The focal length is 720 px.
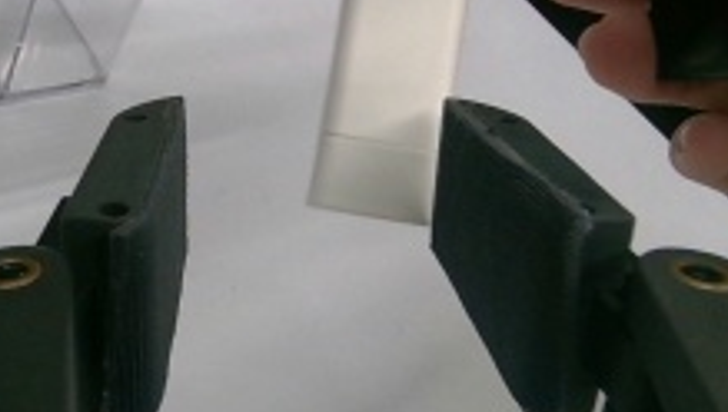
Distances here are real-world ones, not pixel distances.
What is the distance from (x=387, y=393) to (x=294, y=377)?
0.112 ft

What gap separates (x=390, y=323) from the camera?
10.27 inches

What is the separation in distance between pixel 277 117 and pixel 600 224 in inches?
8.99

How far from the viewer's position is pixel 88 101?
24.3 cm

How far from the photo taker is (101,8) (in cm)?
21.7

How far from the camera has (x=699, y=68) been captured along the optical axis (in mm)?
153

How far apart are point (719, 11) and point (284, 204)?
0.16 meters

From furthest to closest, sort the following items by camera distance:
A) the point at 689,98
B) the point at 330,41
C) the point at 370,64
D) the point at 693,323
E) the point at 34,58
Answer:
the point at 330,41 → the point at 34,58 → the point at 689,98 → the point at 370,64 → the point at 693,323

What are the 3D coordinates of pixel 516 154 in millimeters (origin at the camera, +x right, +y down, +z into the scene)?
(18, -6, 88)

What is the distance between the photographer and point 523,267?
0.283ft

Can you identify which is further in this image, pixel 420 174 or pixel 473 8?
pixel 473 8

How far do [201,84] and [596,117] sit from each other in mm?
268

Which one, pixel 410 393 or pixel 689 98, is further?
pixel 410 393

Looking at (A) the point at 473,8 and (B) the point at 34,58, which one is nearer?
(B) the point at 34,58

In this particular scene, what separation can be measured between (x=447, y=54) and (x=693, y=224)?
1.154ft

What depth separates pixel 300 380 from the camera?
0.741ft

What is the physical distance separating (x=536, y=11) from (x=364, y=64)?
419 millimetres

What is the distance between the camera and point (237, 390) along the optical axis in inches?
8.32

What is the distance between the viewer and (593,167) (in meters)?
0.41

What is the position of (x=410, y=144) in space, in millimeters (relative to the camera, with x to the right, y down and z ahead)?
(7, -11, 124)

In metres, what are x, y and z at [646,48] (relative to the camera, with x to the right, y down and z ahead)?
(0.060, -0.034, 0.163)

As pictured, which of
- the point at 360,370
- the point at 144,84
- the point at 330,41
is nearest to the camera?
the point at 360,370

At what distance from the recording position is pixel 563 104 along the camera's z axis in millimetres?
442
